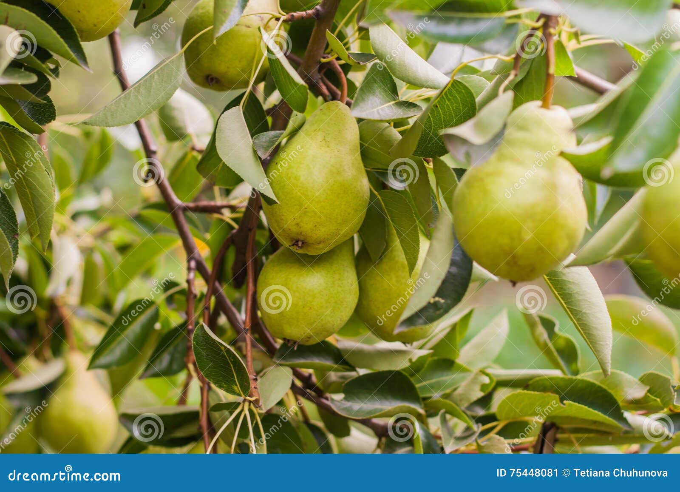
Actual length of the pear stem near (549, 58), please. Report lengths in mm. ~44 millimetres
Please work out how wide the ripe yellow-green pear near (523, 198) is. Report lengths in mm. ~60 millimetres
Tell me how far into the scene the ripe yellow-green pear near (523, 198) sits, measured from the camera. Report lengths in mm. ~417 millimetres
